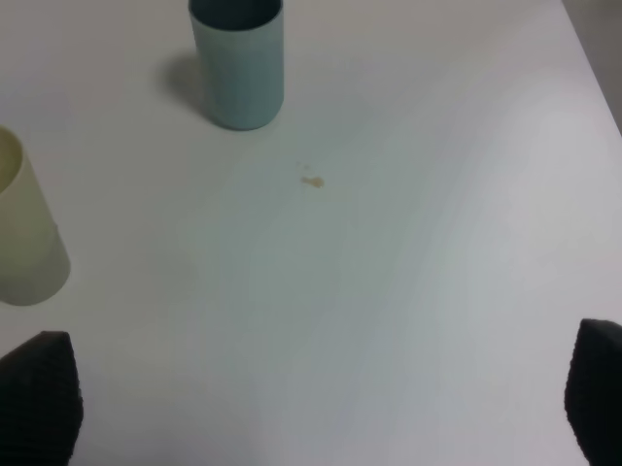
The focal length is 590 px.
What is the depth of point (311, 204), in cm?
44.9
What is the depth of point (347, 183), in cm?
46.5
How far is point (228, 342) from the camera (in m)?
0.376
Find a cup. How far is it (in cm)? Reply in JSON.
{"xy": [238, 33], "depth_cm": 41.2}
